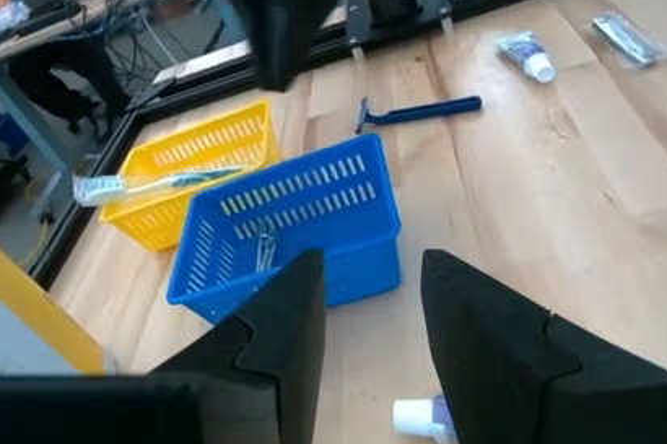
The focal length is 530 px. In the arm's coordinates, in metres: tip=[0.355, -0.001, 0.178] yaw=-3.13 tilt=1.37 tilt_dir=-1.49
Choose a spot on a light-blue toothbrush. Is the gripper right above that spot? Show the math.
Light-blue toothbrush: pixel (153, 181)
Going straight down, the gripper lands: below the picture
Gap right in the picture: about -0.210 m
Gap up in the picture: about 0.308 m
Picture right, in the arm's axes = (cos(yaw), sin(yaw)) = (cos(-3.13), sin(-3.13)) = (-1.000, -0.012)
Picture up, in the arm's axes = (-sin(yaw), cos(yaw)) = (0.012, -1.000)
Move = gap right * picture right + gap up * picture up = -0.210 * (-1.000, -0.012) + 0.308 * (0.012, -1.000) = (0.214, -0.305) m
New position = tip + move = (0.355, -0.001) + (0.214, -0.305) = (0.569, -0.306) m
Distance to move = sqrt(0.214^2 + (-0.305)^2) = 0.373 m
Lined up (within 0.02 m)? 0.373 >= 0.02, so no
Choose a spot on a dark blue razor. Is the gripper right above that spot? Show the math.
Dark blue razor: pixel (422, 113)
Going straight down, the gripper lands: below the picture
Gap right in the picture: about 0.028 m
Gap up in the picture: about 0.357 m
Picture right, in the arm's axes = (cos(yaw), sin(yaw)) = (cos(-3.13), sin(-3.13)) = (-1.000, -0.012)
Picture up, in the arm's axes = (-sin(yaw), cos(yaw)) = (0.012, -1.000)
Move = gap right * picture right + gap up * picture up = 0.028 * (-1.000, -0.012) + 0.357 * (0.012, -1.000) = (-0.024, -0.357) m
New position = tip + move = (0.355, -0.001) + (-0.024, -0.357) = (0.331, -0.358) m
Distance to move = sqrt((-0.024)^2 + (-0.357)^2) = 0.358 m
Lined up (within 0.02 m)? 0.358 >= 0.02, so no
